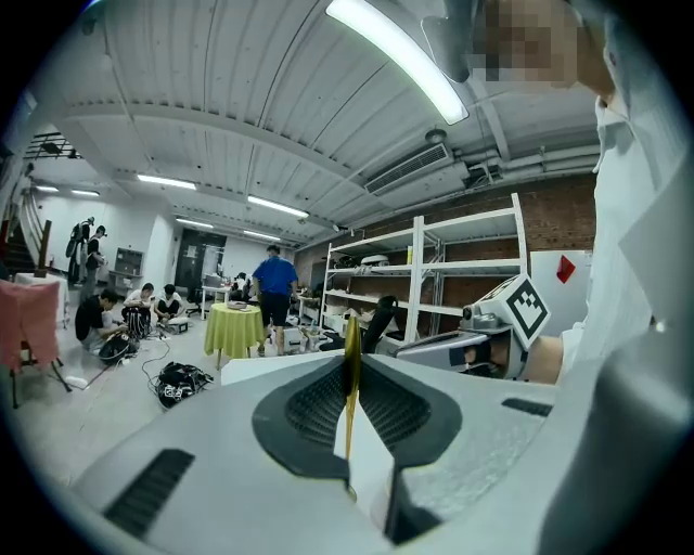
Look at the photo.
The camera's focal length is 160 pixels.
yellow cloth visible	yes
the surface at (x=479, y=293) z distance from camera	1.68 m
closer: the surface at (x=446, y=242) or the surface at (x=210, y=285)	the surface at (x=446, y=242)
